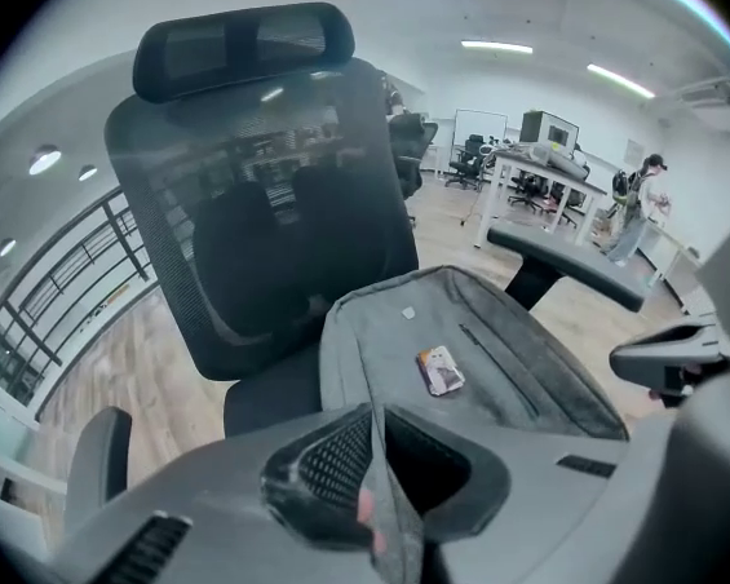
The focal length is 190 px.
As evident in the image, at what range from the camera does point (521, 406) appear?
16.5 cm

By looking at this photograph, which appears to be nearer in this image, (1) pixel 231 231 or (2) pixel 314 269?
(1) pixel 231 231

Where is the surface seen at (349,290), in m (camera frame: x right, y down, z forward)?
(-0.030, -0.004, 0.375)

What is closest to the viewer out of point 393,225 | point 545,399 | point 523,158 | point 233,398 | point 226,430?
point 545,399

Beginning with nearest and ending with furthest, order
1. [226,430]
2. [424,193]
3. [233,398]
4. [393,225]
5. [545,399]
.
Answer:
[545,399]
[226,430]
[233,398]
[393,225]
[424,193]

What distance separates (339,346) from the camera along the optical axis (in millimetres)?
257

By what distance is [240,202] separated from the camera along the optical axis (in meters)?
0.251

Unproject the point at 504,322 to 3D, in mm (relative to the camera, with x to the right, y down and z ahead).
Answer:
(207, 43, 247)

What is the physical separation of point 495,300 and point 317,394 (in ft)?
1.036

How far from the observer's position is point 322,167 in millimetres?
296

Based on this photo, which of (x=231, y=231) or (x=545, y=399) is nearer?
(x=545, y=399)

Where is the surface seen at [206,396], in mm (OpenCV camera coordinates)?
(-698, 436, 650)

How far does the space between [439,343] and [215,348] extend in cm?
34.7

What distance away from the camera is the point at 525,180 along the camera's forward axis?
245.2 cm

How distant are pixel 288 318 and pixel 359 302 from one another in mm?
129

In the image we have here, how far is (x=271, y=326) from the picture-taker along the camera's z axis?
1.027ft

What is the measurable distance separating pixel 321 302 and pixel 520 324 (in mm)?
327

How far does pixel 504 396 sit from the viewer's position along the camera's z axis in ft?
0.593

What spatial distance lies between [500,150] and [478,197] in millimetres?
2198

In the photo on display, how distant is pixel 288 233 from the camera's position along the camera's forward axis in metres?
0.295

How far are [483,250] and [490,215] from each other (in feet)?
1.014

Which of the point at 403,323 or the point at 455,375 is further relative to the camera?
the point at 403,323

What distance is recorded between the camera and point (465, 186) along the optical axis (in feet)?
11.121
